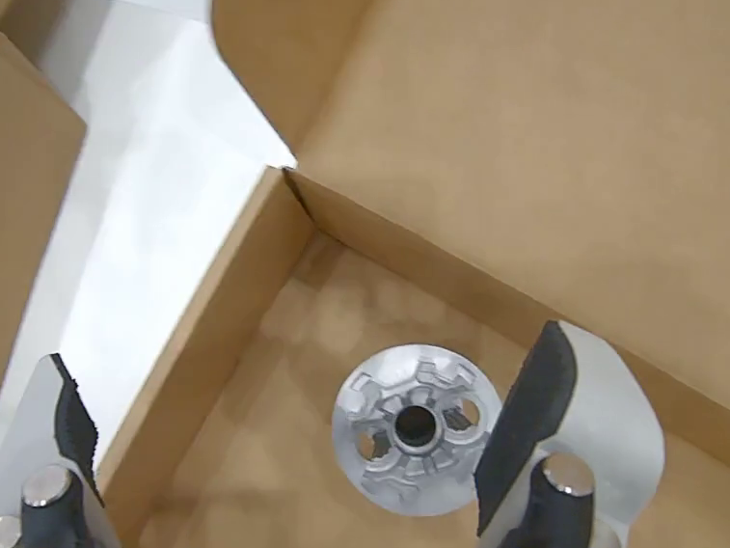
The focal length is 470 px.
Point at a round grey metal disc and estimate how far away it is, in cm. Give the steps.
Location: (415, 415)
Edge pixels: (388, 508), (435, 345)
Apparent size = √((435 - 388)² + (508 - 345)²) = 170 px
Physical size ≈ 5.8 cm
Distance from the camera = focal length · physical size / apparent size = 470 · 5.8 / 170 = 16.0 cm
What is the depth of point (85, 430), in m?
0.101
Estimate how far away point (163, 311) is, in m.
0.238
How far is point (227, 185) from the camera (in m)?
0.235
